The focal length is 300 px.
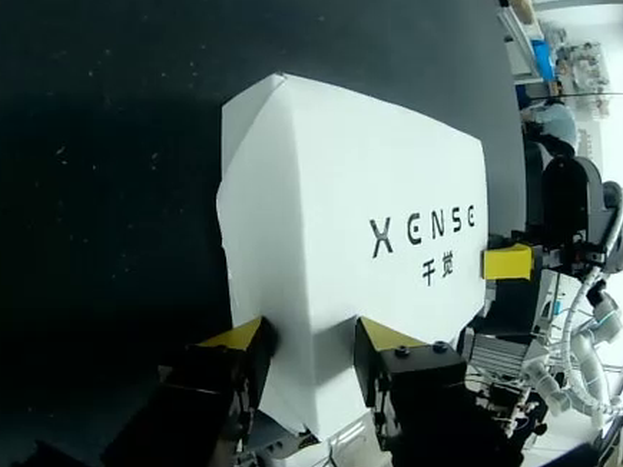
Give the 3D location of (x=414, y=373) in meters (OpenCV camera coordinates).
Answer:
(0.028, 0.038, 0.072)

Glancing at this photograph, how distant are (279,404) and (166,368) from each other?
0.064 metres

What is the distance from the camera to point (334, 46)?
0.157m

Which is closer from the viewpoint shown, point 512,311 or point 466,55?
point 466,55

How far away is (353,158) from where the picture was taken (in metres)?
0.111

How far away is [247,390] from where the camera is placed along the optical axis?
3.22 inches

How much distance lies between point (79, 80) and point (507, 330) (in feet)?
4.402

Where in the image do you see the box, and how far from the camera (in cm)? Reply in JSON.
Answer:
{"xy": [343, 221], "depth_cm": 10.9}

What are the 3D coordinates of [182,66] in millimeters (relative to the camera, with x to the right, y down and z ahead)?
(-54, -69, 103)

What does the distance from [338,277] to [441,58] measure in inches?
10.62

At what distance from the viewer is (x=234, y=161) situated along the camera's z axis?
0.354 feet

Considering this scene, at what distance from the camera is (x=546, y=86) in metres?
2.690

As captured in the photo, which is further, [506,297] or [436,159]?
[506,297]

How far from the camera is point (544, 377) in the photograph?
114.6 cm

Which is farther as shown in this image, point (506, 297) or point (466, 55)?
point (506, 297)

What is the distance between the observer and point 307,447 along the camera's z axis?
30.46 inches

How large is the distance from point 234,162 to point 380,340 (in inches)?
3.19

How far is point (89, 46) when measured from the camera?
0.076 m
